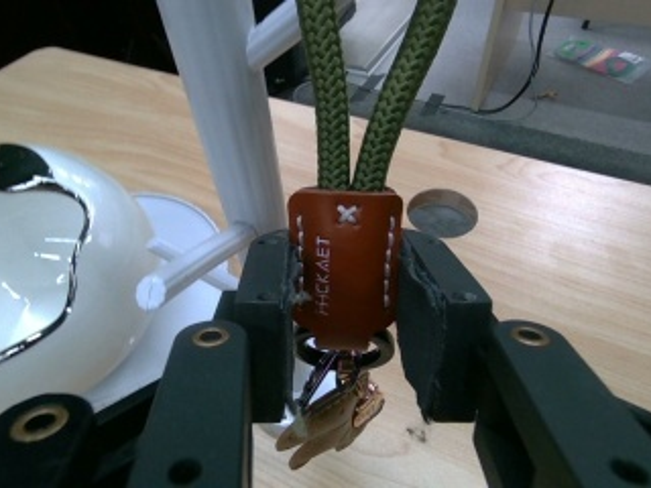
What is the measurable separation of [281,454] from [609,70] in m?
1.79

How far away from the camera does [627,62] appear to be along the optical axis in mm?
1563

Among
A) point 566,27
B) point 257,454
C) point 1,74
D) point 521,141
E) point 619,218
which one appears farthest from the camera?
point 566,27

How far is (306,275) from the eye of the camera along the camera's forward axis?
0.295 ft

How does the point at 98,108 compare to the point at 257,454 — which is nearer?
the point at 257,454

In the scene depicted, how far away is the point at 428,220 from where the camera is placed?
1.058 feet

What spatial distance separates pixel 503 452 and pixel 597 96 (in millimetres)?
1697

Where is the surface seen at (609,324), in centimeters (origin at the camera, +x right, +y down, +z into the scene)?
(16.1, 4.6, 25.7)

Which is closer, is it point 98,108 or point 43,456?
point 43,456

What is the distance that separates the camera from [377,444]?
8.75 inches

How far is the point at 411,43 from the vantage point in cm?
8.7

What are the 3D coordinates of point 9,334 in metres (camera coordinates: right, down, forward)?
(-0.187, 0.054, 0.253)

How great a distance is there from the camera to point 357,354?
9.4 cm

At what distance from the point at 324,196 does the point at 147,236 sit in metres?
0.16

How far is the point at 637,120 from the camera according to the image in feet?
4.46

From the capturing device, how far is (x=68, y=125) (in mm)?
431

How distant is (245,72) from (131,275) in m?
0.14
